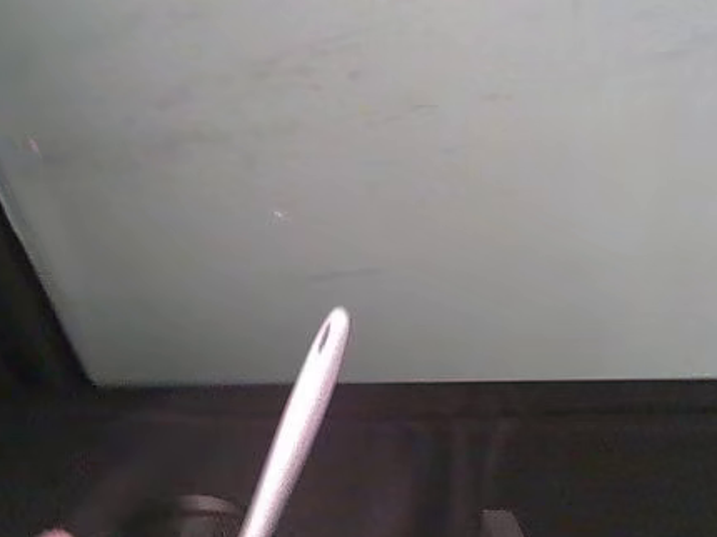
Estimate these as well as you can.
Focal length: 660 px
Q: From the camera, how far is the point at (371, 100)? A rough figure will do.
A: Roughly 70 cm.
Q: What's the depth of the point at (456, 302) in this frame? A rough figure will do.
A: Roughly 79 cm.
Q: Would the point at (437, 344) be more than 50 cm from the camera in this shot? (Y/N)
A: Y.
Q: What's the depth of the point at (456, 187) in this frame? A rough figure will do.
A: Roughly 72 cm.
